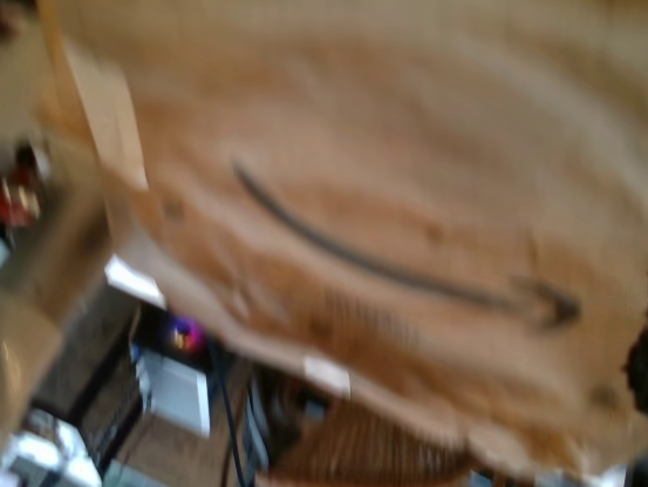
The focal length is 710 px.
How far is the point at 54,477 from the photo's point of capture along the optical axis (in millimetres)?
2719

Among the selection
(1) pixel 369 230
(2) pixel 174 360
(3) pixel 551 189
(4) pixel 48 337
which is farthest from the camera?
(2) pixel 174 360

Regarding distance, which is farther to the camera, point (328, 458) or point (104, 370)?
point (104, 370)

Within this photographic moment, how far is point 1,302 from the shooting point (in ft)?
2.281

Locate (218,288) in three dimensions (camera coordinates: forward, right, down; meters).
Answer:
(0.683, -0.102, 0.043)

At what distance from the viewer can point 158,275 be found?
2.321 feet

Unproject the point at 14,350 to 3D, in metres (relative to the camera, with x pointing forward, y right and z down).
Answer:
(0.683, -0.298, 0.103)

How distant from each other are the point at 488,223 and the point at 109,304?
73.18 inches

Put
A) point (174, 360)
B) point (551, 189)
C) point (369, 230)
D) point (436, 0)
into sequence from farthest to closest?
1. point (174, 360)
2. point (369, 230)
3. point (551, 189)
4. point (436, 0)

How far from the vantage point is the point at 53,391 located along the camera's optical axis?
6.544ft

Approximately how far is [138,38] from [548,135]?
256 mm

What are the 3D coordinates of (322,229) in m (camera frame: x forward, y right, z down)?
(0.547, -0.001, -0.011)

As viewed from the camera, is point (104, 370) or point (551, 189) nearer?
point (551, 189)

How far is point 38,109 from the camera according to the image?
69.2 cm

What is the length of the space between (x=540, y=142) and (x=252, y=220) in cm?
25.6

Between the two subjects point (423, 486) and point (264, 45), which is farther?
point (423, 486)

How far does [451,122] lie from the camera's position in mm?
406

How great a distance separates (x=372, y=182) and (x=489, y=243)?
0.089 m

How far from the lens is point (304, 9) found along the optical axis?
378mm

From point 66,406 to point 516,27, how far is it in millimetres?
1862

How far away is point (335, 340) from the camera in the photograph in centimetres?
68.0

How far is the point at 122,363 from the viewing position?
204.0 centimetres

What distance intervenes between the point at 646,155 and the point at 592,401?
285 mm
